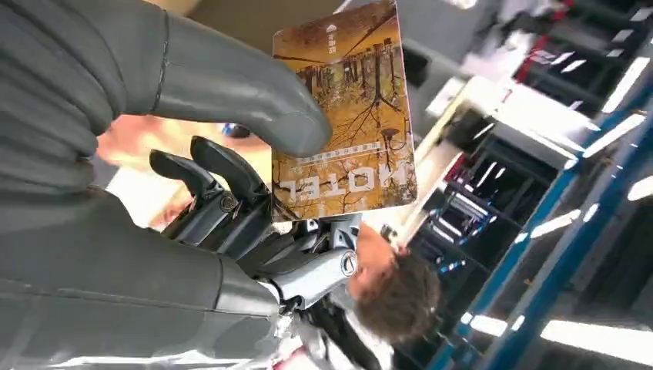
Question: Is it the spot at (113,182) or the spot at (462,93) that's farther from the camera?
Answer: the spot at (462,93)

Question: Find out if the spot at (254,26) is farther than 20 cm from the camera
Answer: yes

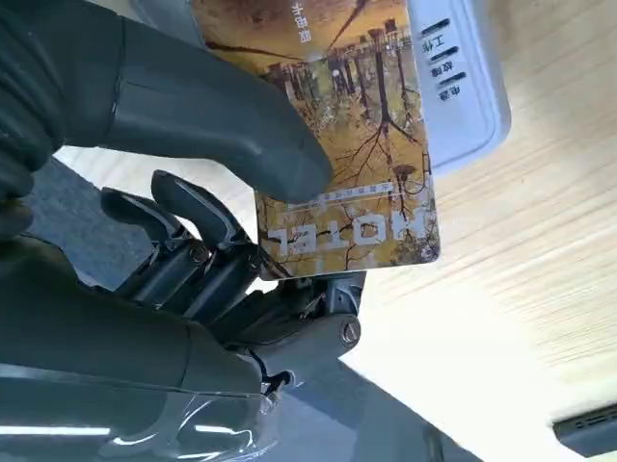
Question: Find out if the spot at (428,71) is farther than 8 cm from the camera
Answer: yes

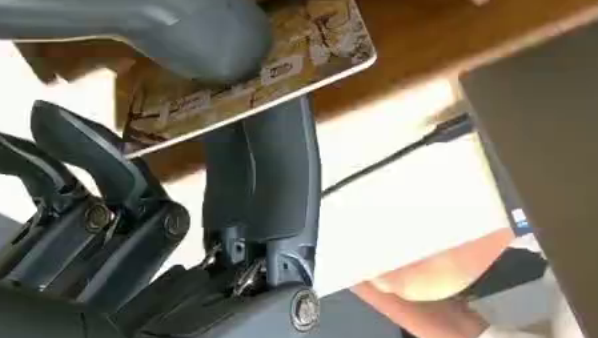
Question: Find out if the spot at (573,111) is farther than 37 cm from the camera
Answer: no

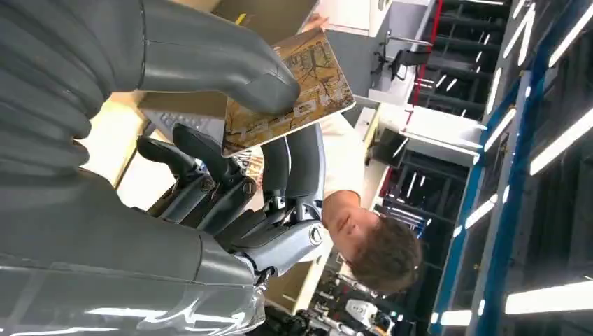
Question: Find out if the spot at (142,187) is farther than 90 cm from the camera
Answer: no

